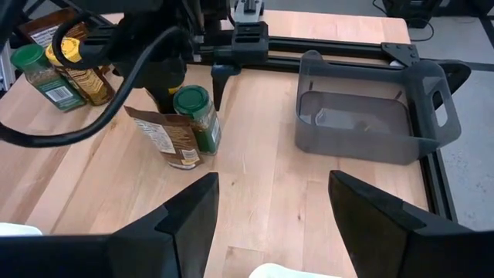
The green-lidded jar at pixel (28, 58): lateral and vertical shift needed to align the TCP? I need it in mm. Digits only. Count left and up as positive.
323, 41
Horizontal alignment with the yellow-lidded jar at pixel (93, 87) requires moving which way, left or right?
left
How much reach is still needed along the approach axis to get level with the yellow-lidded jar at pixel (93, 87)? I need it in mm. Digits only.
308
How much approach distance remains between the fingertips and the green-lidded jar at pixel (28, 58)? I need it in mm. Digits only.
270
Find the distance between the lid at pixel (191, 99) and the camera. I need it in mm. Digits only.
299
Is the closest approach of the TCP's axis to the lid at pixel (191, 99) within 50 millimeters?
No
